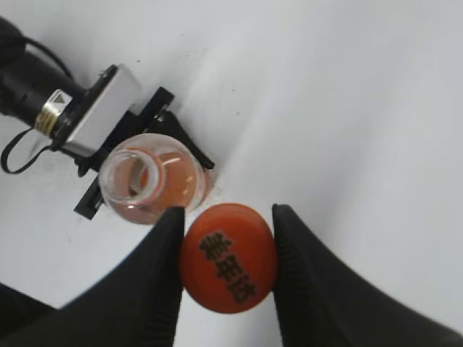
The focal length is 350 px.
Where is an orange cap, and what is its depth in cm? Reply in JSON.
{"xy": [228, 260], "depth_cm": 9.8}
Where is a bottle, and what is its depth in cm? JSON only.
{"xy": [150, 175], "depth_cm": 18.1}
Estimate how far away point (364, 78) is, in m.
0.413
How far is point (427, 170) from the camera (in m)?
0.402
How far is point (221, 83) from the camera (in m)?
0.414
